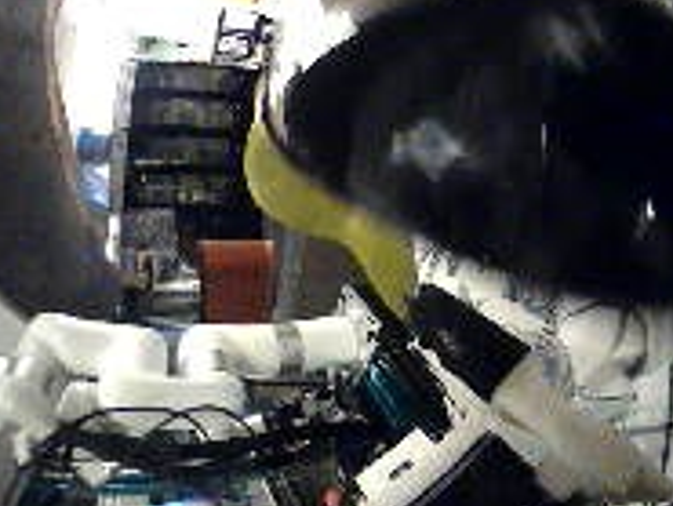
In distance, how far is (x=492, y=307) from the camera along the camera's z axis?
234mm

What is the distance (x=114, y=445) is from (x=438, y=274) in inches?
17.07

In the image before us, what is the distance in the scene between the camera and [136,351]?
0.30 m

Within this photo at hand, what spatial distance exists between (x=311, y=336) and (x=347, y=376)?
5.71 inches

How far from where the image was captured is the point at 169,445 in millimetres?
254

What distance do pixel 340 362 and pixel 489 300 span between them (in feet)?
1.06

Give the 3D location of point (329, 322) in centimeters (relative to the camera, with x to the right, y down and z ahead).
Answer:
(-1.2, 12.9, 50.4)

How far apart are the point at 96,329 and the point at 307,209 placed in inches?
27.24

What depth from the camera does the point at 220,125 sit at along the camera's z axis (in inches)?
127.71

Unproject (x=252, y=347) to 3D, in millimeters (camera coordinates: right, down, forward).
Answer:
(-133, 153, 415)

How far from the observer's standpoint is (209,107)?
312.0cm

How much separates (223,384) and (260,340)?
115 mm

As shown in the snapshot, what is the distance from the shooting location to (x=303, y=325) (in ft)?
1.58

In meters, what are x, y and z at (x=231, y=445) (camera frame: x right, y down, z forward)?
(-0.133, 0.253, 0.295)

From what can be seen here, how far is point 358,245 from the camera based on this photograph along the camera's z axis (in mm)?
946

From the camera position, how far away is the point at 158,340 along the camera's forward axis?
0.35 m

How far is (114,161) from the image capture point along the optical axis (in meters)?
2.48

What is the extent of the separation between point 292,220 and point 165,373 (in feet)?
2.09
